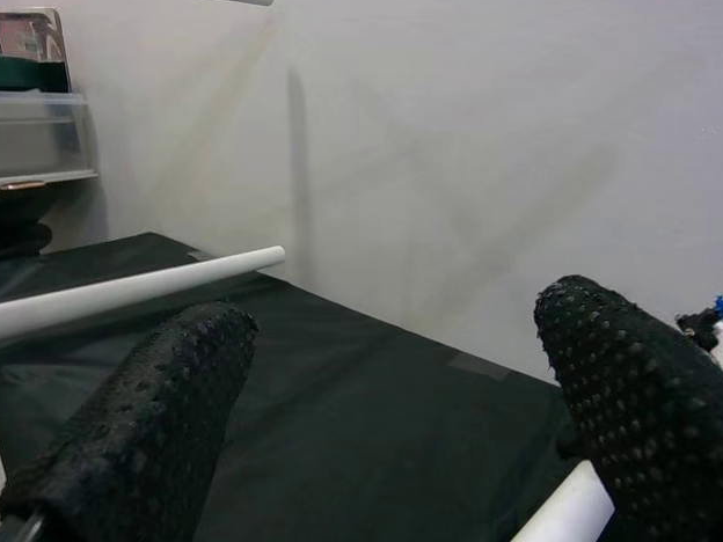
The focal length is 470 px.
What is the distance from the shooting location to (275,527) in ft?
0.998

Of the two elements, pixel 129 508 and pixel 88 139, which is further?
pixel 88 139

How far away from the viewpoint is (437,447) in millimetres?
380

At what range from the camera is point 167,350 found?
0.071m

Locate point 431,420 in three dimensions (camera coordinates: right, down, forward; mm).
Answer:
(61, 130, 413)

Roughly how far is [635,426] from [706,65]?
18.90 inches

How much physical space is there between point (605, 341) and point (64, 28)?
3.644 ft

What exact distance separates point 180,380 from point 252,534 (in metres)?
0.279

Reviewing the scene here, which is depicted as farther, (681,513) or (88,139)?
(88,139)

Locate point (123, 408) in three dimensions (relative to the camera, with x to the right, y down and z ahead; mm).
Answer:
(-31, 18, 61)

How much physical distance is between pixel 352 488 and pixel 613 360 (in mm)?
302

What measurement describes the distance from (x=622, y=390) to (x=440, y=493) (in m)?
0.299

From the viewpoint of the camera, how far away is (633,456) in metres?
0.069

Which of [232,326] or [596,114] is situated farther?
[596,114]

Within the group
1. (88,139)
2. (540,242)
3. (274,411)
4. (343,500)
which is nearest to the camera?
(343,500)

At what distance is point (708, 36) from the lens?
1.345 ft

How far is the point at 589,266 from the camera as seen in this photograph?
50.6 cm

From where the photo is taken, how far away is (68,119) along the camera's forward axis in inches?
35.73

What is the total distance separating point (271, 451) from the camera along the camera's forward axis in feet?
1.214

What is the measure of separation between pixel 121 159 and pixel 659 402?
1.009 meters

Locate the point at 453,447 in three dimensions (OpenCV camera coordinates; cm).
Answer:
(7.4, 14.2, 38.1)

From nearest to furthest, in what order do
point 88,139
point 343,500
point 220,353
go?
point 220,353
point 343,500
point 88,139

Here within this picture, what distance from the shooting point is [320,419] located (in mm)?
408
